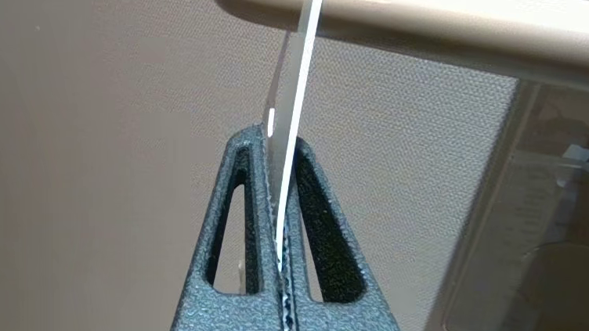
Check if the tall brown backplate at <560, 262> is closer to camera than the surface at <439, 310>. Return JSON.
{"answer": true}
Say the depth of the surface at <346, 155>. [inches] Return JSON.
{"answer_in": 9.5}
Compute the norm of the vector from the surface at <526, 168> to the tall brown backplate at <560, 262>. [inches] Return JSON.
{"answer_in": 1.6}
Estimate the distance between the camera and the surface at <526, 168>. [inches] Return JSON.
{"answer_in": 7.3}
camera to the surface at <114, 306> distance pls
[inches] Return JSON.
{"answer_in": 17.1}
Tell me the distance between the surface at <439, 310> and the surface at <328, 116>. [inches] Return JSON.
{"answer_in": 4.4}
Work out how far the surface at <404, 293> is from the camera's viewpoint. [inches] Return JSON.
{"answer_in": 10.4}
